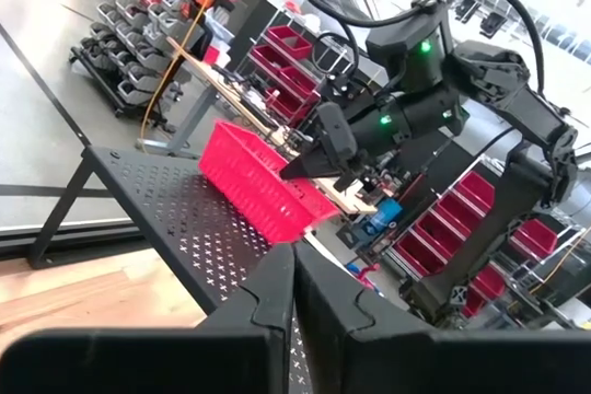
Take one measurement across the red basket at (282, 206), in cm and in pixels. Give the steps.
Physical size ≈ 14.3 cm
Edge pixels: (211, 137), (305, 227)
Apparent size = √((305 - 211)² + (227 - 137)²) = 130 px
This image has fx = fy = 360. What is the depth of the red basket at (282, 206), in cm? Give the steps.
Depth = focal length × physical size / apparent size = 360 × 14.3 / 130 = 39.6 cm
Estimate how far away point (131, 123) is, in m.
2.915
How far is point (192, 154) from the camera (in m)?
3.106
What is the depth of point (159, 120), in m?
3.163
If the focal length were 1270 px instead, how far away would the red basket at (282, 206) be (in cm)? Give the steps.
Depth = focal length × physical size / apparent size = 1270 × 14.3 / 130 = 139.7 cm
